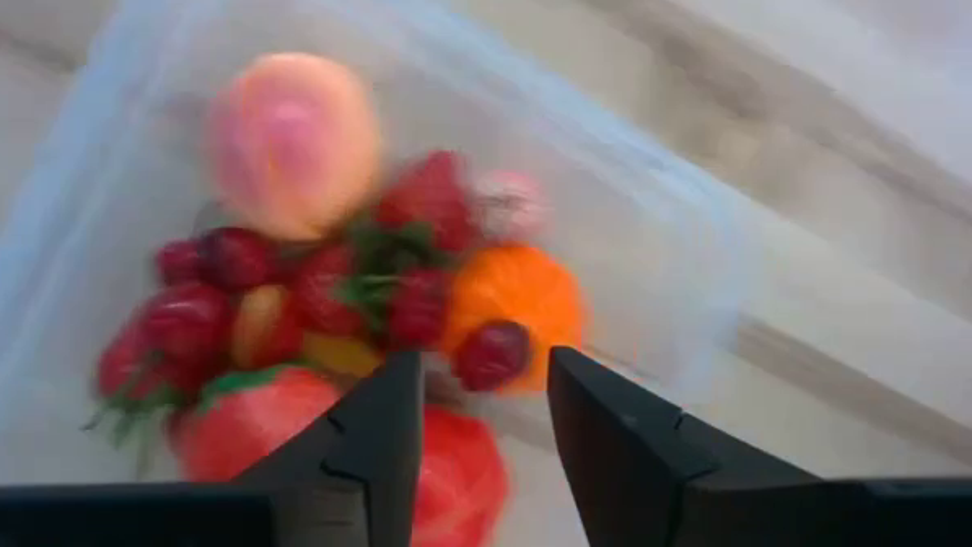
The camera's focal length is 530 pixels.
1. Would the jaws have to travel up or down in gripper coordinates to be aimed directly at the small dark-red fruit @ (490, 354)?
down
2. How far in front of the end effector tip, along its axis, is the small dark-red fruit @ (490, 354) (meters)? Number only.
0.054
